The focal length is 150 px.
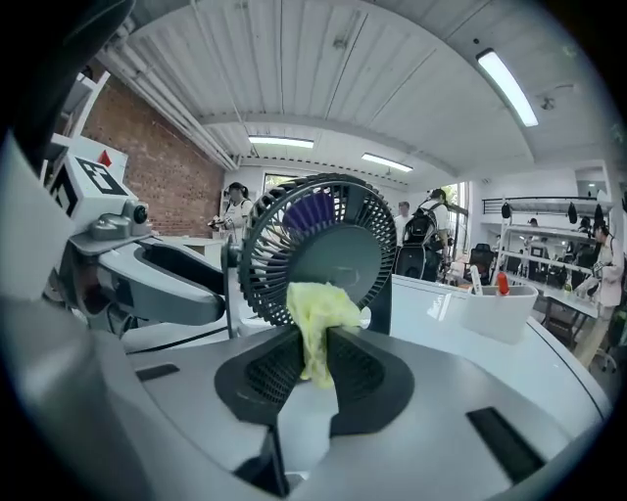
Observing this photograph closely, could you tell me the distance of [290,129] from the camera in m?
2.379

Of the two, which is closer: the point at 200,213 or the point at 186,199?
the point at 186,199

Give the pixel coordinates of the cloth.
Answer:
[319, 319]

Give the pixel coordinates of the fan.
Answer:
(319, 239)

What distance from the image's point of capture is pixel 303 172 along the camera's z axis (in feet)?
13.207

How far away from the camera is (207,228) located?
10.185 feet

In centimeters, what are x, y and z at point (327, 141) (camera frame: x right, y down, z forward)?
(22.9, -236.1, 271.7)

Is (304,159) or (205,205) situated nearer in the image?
(205,205)

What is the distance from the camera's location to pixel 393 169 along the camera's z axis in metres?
3.502

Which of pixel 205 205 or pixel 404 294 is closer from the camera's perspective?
pixel 404 294

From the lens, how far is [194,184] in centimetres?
236.3

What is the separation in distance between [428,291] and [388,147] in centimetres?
300.4

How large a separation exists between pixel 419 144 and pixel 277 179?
3679mm

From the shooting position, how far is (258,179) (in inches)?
150.59

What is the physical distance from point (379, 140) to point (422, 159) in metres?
1.090

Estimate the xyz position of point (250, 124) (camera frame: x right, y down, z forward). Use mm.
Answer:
(-1180, -2251, 1997)

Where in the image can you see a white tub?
[501,310]

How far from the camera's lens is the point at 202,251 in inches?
47.67

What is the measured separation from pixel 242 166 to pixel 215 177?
912 millimetres

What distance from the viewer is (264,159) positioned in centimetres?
364.1
